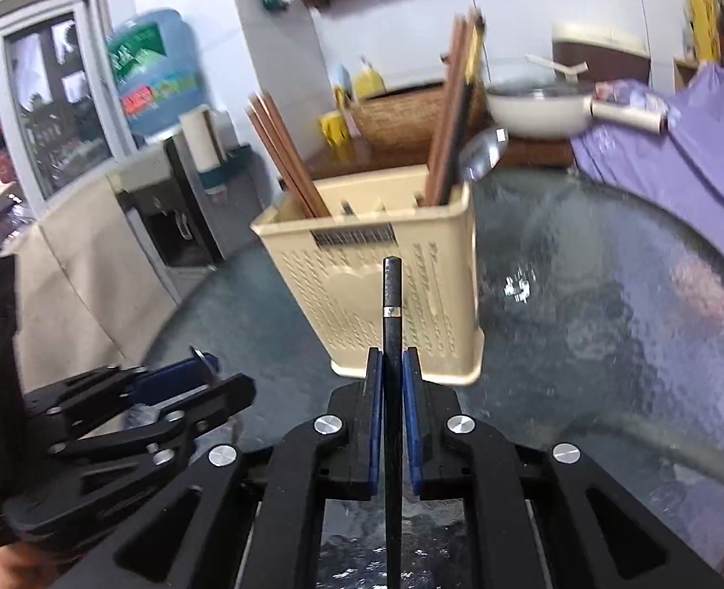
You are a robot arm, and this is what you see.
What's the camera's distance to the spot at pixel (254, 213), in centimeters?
110.6 centimeters.
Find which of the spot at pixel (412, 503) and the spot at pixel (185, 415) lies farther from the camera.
The spot at pixel (412, 503).
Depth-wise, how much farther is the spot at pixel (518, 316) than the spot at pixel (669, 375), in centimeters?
11.2 centimeters.
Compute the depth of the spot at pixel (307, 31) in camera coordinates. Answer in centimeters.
97.1 centimeters.
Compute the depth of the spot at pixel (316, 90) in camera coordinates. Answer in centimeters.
106.8 centimeters.
